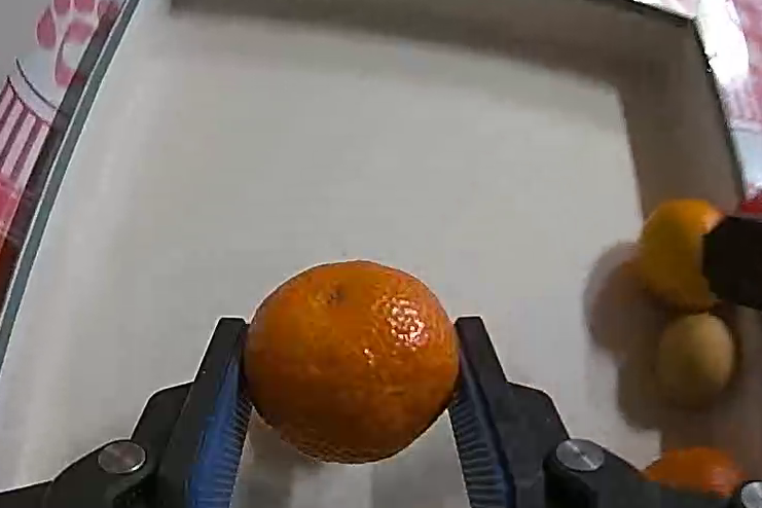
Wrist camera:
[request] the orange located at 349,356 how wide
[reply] 3.6 centimeters
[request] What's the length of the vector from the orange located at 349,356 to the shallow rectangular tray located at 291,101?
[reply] 13.4 centimeters
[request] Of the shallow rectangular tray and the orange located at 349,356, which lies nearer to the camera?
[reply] the orange
